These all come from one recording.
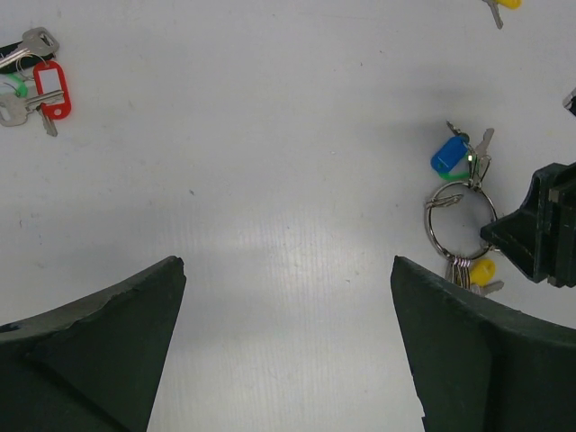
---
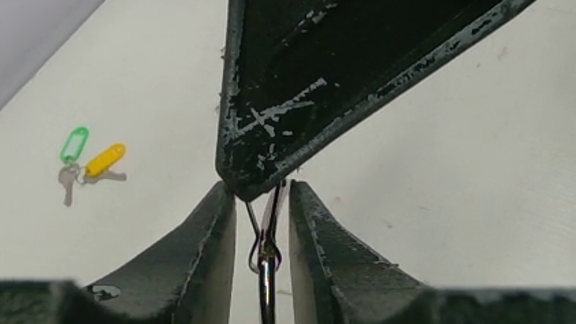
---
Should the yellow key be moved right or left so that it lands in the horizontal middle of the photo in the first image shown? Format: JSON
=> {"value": "left"}
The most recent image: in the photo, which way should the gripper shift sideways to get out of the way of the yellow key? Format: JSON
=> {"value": "right"}
